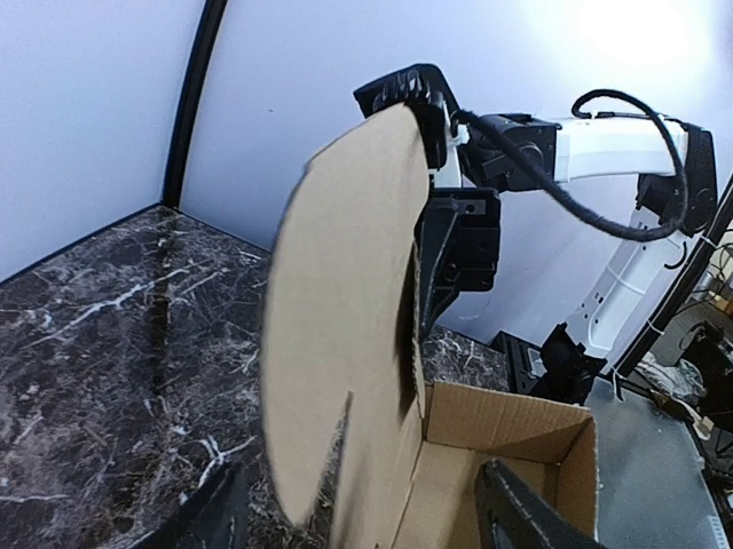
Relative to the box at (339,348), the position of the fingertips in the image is lower.
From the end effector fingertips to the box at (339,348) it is 3.7 centimeters.
